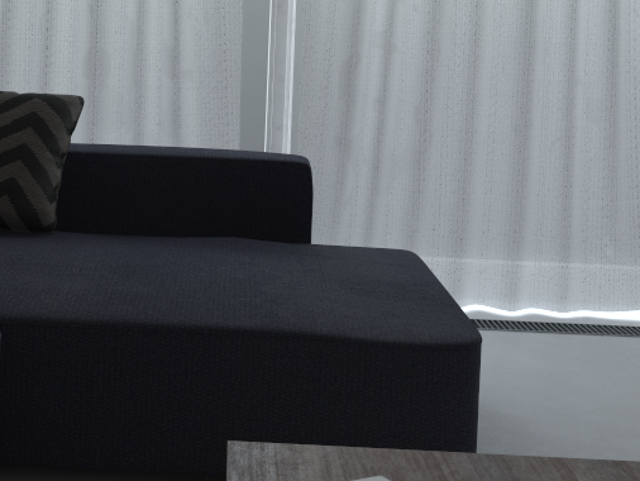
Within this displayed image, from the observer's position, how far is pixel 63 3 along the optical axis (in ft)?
10.9

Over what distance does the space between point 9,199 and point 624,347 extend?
1712mm

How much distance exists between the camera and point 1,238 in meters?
2.47

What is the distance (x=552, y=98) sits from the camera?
3.43 m

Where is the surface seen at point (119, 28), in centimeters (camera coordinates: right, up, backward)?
(-61, 65, -336)

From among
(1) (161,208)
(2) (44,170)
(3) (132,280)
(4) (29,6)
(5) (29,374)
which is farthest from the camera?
(4) (29,6)

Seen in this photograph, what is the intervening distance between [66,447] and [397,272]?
844mm

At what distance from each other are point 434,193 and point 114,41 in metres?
1.08

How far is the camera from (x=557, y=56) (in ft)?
11.2

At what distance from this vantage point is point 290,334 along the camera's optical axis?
1.99m

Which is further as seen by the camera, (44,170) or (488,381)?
(488,381)

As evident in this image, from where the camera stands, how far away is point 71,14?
3.34 m

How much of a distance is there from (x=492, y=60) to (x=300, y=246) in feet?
3.59

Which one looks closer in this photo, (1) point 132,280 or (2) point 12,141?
(1) point 132,280

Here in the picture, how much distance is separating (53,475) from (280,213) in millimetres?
966

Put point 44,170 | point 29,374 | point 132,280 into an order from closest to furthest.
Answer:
point 29,374
point 132,280
point 44,170

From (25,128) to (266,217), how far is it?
2.08ft

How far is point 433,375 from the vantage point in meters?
2.03

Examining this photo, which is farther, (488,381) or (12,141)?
(488,381)

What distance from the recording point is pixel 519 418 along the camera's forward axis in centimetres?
257

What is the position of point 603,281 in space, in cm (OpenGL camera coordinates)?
(84, -11, -352)

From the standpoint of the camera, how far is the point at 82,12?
3325mm

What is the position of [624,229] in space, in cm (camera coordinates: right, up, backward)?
(90, 4, -349)
